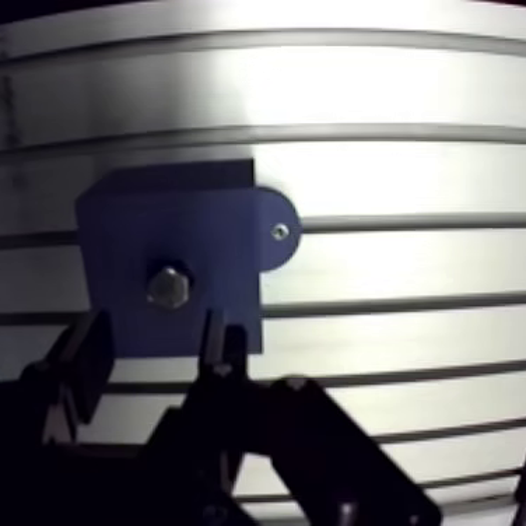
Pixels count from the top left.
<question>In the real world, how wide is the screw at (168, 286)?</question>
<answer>Close to 0.017 metres.</answer>
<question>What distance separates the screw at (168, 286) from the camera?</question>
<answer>Depth: 0.213 metres.</answer>
